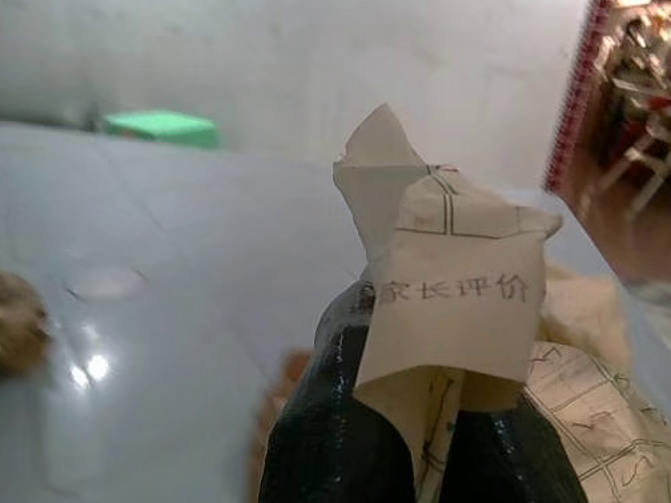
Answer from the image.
The surface at x=215, y=353 or the surface at x=25, y=329: which one is nearer the camera?
The surface at x=25, y=329
The surface at x=7, y=366 or the surface at x=445, y=274: which one is nearer the camera?
The surface at x=445, y=274
The surface at x=75, y=406 or the surface at x=156, y=152: which one is nearer the camera?
The surface at x=75, y=406
What's the camera's distance to the surface at x=1, y=361? No need to be exact.
253 mm
